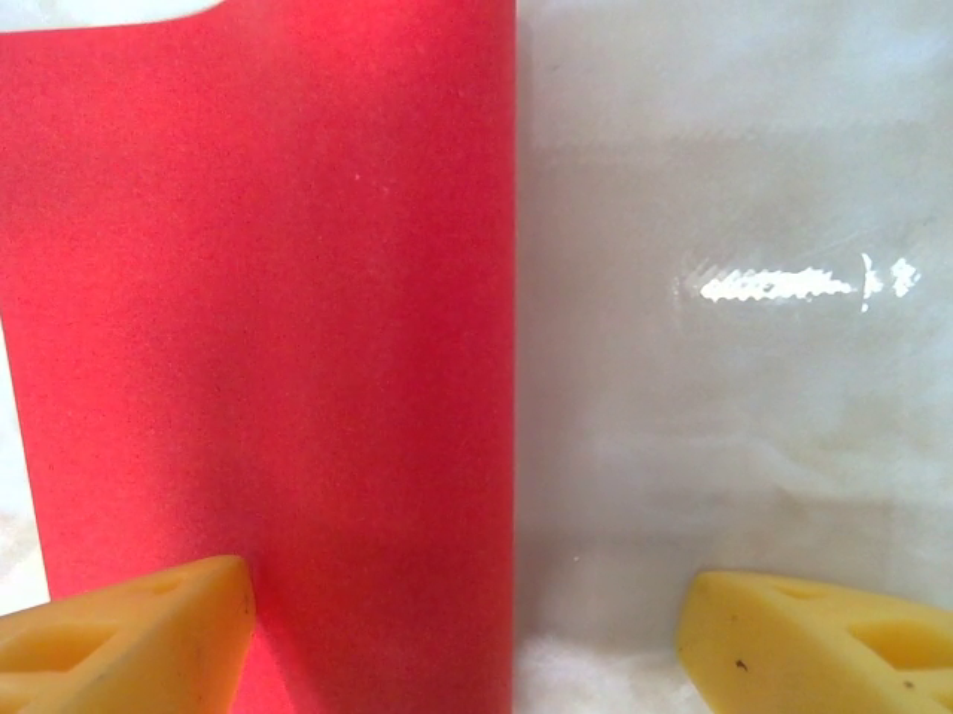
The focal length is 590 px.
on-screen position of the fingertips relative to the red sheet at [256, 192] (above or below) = below
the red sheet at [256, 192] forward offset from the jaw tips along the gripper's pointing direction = 6 mm
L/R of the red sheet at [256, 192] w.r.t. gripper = left
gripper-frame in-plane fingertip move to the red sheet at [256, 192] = 28 mm to the left and 60 mm up
